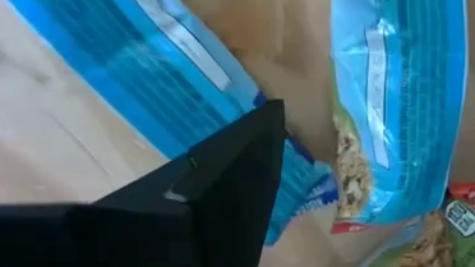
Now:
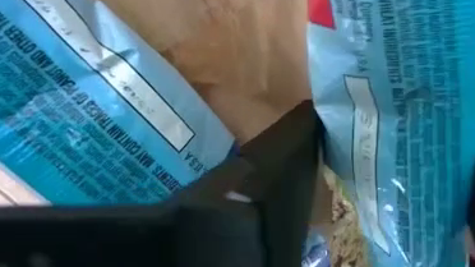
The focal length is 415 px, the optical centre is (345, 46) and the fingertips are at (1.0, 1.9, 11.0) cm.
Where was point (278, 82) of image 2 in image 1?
[290, 49]
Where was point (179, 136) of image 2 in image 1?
[221, 81]
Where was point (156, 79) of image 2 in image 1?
[203, 38]
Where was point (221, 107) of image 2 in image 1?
[248, 67]
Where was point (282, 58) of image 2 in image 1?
[294, 28]
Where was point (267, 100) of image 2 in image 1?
[283, 63]
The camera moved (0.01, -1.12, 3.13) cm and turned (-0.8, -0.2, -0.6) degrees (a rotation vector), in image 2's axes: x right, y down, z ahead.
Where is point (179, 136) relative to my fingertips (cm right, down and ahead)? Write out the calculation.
In image 1: (221, 81)
Lens distortion: small
With the camera's turn undone = (221, 81) rotated by (0.8, 0.2, 0.6) degrees = (222, 74)
Parallax in y = 74 − 136 = -62 px
Pixels from centre = 74 − 46 = 28 px
Depth = (focal length × move down − pixels from centre × move ahead) / parallax = (415 × (-1.12) − 28 × 3.13) / (-62) = (-464.8 − 87.64) / (-62) = -552.44 / (-62) = 8.9 cm
Right of the camera = (x − centre x) × depth / focal length = (179 − 345) × 8.9 / 415 = -3.6 cm
Down from the camera = (y − centre y) × depth / focal length = (136 − 46) × 8.9 / 415 = 1.9 cm
From the fingertips = (right, down, depth) − fingertips = (-3.6, 1.9, 8.9) − (1.0, 1.9, 11.0) = (-4.6, 0.0, -2.1) cm
Between the fingers? maybe
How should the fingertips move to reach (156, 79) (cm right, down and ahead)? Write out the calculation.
In image 1: (203, 38)
Lens distortion: small
With the camera's turn undone = (203, 38) rotated by (0.8, 0.2, 0.6) degrees = (205, 31)
Parallax in x = 205 − 156 = 49 px
Pixels from centre = 205 − 345 = -140 px
Depth = (focal length × move right − pixels from centre × move ahead) / parallax = (415 × 0.01 − (-140) × 3.13) / 49 = (4.15 − (-438.2)) / 49 = 442.35 / 49 = 9.0 cm
Right of the camera = (x − centre x) × depth / focal length = (156 − 345) × 9.0 / 415 = -4.1 cm
Down from the camera = (y − centre y) × depth / focal length = (79 − 46) × 9.0 / 415 = 0.7 cm
From the fingertips = (right, down, depth) − fingertips = (-4.1, 0.7, 9.0) − (1.0, 1.9, 11.0) = (-5.1, -1.2, -2.0) cm
Between the fingers? no
